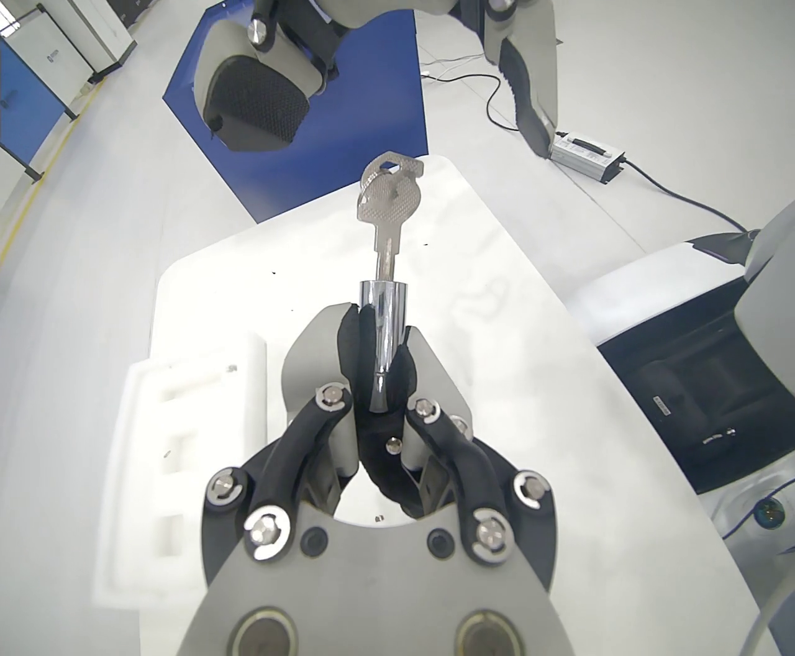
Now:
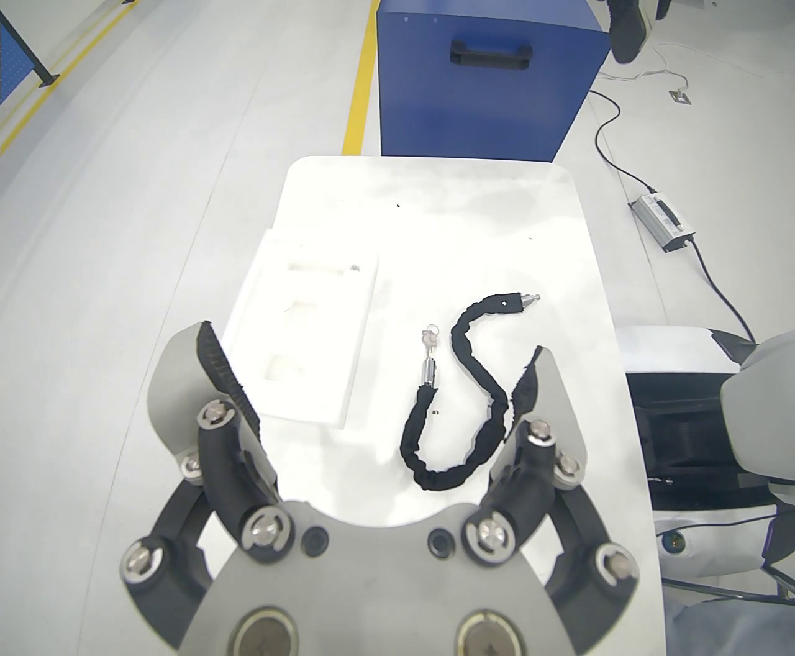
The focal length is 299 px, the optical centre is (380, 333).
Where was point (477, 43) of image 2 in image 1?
hidden
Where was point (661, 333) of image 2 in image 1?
[637, 270]
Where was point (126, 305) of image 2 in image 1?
[101, 469]
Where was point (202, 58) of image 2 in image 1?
[112, 204]
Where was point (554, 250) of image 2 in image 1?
[456, 245]
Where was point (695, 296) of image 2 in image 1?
[658, 211]
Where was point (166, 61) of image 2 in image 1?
[83, 219]
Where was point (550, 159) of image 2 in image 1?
[425, 151]
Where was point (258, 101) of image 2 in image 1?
[171, 220]
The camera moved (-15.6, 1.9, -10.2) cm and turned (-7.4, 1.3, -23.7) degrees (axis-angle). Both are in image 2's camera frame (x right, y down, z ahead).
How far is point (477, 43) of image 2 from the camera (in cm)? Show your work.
In image 1: hidden, so can't triangulate
Depth ≈ 48.7 cm
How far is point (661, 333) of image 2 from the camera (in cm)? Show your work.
In image 1: (637, 270)
Lens distortion: too large to triangulate
Depth ≈ 74.9 cm
